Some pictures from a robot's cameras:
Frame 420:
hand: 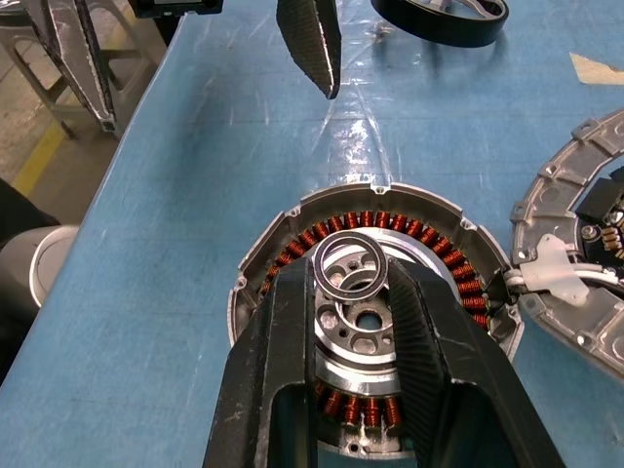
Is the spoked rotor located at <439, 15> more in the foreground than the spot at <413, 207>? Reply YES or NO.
NO
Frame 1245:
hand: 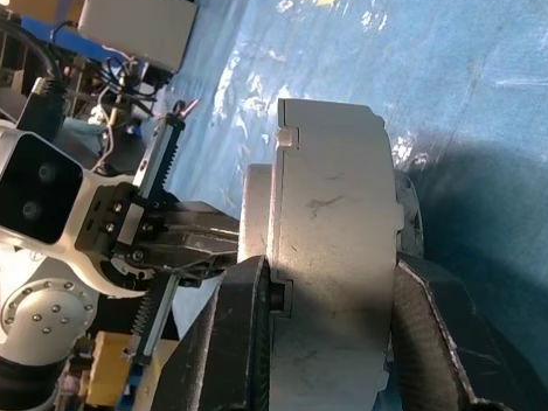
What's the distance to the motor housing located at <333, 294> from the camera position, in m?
approximately 0.09 metres
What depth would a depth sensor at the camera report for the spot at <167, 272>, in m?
approximately 0.21 metres
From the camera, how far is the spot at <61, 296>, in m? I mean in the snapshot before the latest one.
approximately 0.18 metres
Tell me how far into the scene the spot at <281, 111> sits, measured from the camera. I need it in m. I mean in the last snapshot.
approximately 0.11 metres
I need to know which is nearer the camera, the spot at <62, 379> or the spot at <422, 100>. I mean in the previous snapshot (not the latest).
the spot at <62, 379>
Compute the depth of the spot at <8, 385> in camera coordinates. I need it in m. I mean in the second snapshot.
approximately 0.28 metres
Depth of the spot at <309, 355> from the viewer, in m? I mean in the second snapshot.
approximately 0.09 metres
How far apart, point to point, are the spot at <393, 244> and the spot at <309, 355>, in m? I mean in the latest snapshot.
approximately 0.03 metres
